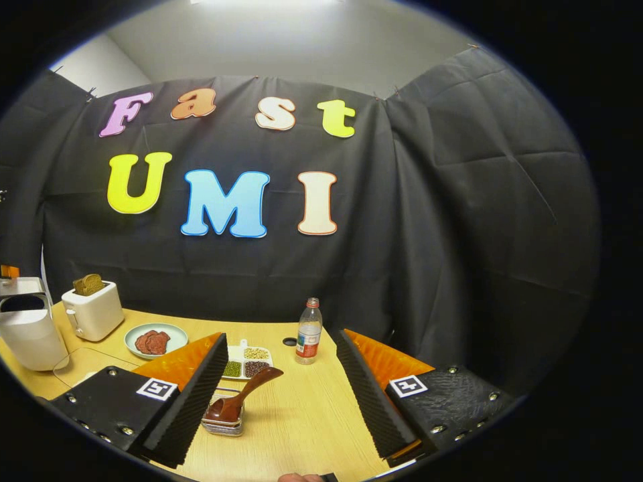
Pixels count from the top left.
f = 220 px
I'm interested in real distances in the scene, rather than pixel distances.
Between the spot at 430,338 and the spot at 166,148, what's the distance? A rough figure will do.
It comes to 134 centimetres.

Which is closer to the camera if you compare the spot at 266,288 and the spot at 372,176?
The spot at 266,288 is in front.

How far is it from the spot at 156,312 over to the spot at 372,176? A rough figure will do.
Around 123 centimetres.

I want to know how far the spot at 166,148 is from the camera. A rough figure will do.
The spot at 166,148 sits about 66 centimetres away.

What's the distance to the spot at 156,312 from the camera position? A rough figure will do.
Somewhere near 68 centimetres.

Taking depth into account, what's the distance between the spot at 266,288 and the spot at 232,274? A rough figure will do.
Around 16 centimetres, point to point.

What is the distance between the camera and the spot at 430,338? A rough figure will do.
I'd estimate 61 centimetres.

